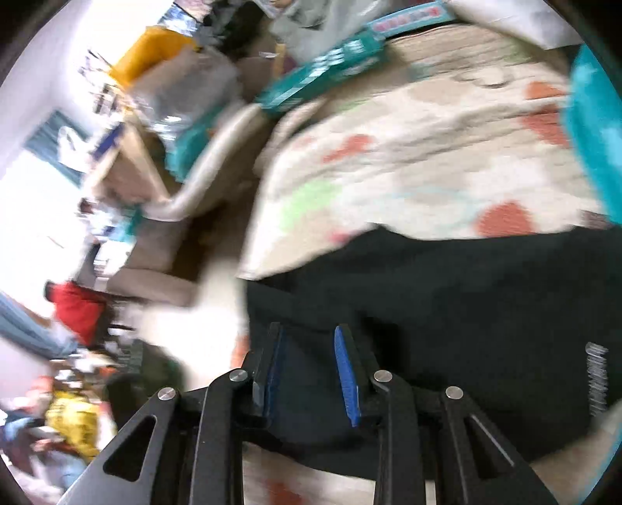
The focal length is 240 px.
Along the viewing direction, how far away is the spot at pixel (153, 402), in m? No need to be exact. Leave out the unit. 0.06
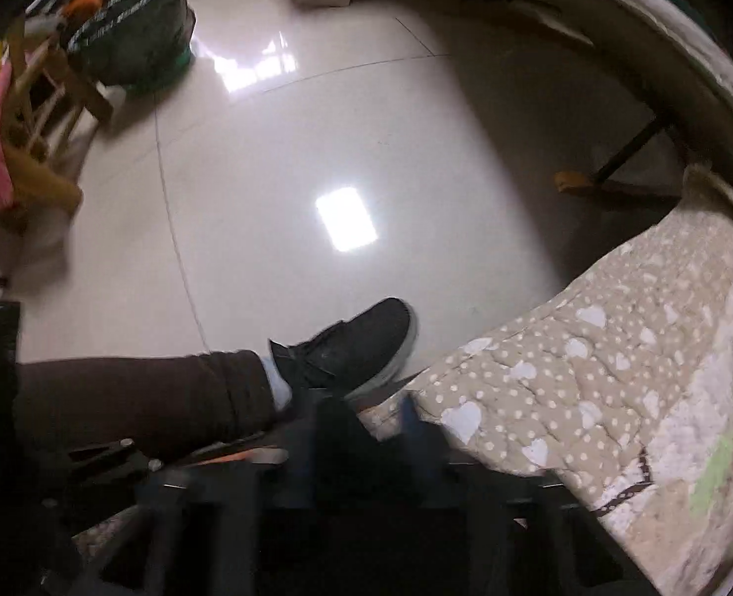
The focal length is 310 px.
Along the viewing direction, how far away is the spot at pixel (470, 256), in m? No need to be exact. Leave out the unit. 0.43
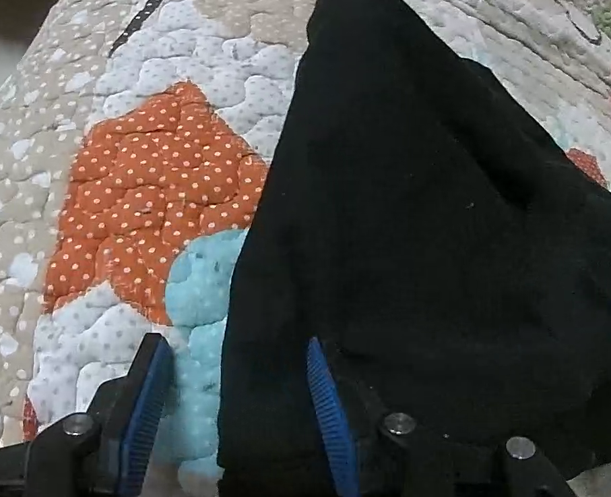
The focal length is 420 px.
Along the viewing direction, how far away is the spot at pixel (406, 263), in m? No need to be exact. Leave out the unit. 0.15
